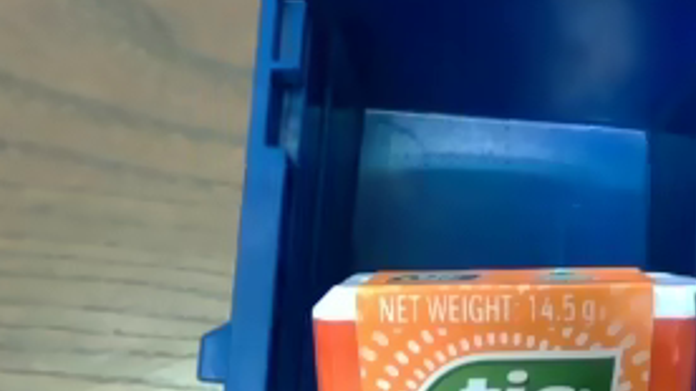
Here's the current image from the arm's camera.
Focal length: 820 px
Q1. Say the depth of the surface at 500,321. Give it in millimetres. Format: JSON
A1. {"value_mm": 77}

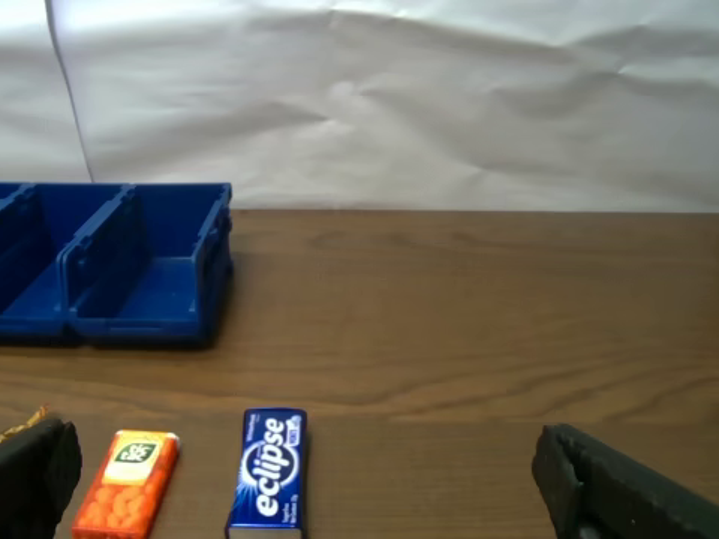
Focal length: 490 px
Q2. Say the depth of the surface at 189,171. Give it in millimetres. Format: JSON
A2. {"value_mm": 557}

